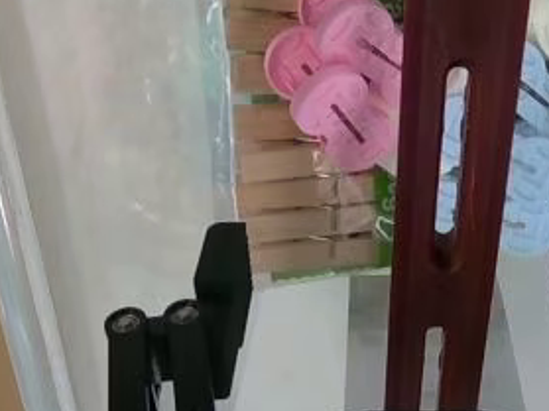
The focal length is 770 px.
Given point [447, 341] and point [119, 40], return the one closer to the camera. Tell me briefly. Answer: Of point [447, 341] and point [119, 40], nearest the camera position is point [447, 341].
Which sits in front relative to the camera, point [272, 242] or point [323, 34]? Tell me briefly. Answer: For point [272, 242] versus point [323, 34], closer to the camera is point [323, 34].
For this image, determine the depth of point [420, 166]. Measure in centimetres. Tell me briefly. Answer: From the viewpoint of this photo, point [420, 166] is 12 centimetres away.
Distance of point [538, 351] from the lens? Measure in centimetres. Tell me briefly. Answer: From where the picture was taken, point [538, 351] is about 27 centimetres away.
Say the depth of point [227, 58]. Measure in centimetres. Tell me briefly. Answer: Point [227, 58] has a depth from the camera of 25 centimetres.
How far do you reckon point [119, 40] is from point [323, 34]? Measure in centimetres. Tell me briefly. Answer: As the crow flies, point [119, 40] to point [323, 34] is 9 centimetres.
